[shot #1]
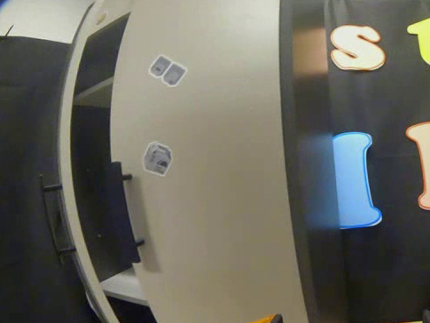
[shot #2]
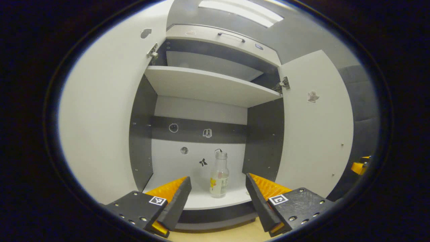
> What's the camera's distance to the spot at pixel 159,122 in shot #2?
Somewhere near 18.4 in.
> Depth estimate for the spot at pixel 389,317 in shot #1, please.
26.7 in from the camera.
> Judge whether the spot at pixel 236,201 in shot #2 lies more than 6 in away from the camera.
yes
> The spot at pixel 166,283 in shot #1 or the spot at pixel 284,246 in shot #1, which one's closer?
The spot at pixel 284,246 in shot #1 is closer to the camera.
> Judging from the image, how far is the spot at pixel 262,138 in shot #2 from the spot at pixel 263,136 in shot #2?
My estimate is 0.6 in.
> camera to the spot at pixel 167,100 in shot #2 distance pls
It's roughly 19.2 in from the lens.
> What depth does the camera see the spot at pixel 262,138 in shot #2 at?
About 18.4 in.
